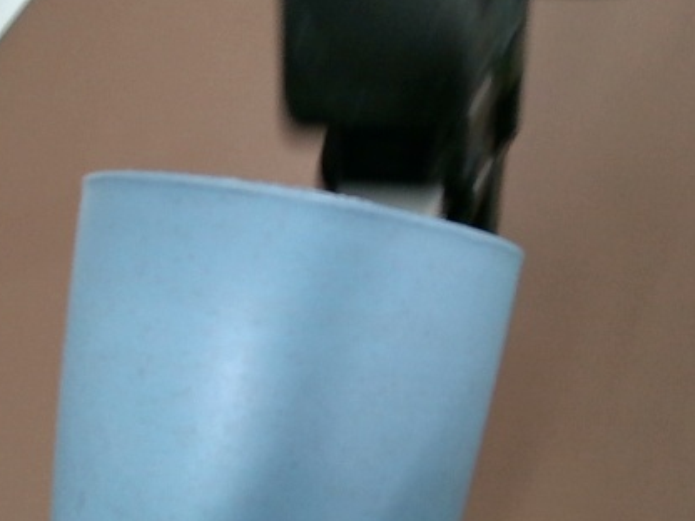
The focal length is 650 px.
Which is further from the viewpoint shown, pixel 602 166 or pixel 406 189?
pixel 602 166

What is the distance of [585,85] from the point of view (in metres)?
0.64

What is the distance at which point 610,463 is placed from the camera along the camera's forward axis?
535 millimetres

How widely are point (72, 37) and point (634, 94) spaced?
1.802ft

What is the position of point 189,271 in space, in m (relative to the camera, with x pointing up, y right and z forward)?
(-0.001, -0.021, 0.083)

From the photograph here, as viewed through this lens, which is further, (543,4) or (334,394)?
(543,4)

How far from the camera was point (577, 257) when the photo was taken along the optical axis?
0.59m

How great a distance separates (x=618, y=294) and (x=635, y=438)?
123 millimetres

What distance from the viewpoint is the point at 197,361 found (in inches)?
3.30

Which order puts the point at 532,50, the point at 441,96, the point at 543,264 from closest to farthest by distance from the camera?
the point at 441,96
the point at 543,264
the point at 532,50

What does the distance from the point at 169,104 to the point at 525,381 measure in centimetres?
41.1

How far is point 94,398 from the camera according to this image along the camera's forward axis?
91 millimetres

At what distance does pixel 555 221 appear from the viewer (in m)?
0.60

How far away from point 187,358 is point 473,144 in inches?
2.50

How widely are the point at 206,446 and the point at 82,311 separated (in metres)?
0.03

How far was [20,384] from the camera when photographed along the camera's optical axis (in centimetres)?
52.0

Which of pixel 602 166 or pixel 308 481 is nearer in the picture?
pixel 308 481

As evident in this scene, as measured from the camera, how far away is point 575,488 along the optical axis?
1.727 feet

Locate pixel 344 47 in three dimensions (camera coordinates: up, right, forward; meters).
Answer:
(0.034, -0.001, 0.106)

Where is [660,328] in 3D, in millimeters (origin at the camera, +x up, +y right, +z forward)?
(-59, 269, 574)

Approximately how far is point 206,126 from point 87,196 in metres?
0.54

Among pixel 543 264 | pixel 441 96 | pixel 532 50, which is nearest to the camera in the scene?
pixel 441 96

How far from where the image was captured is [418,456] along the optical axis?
0.311ft
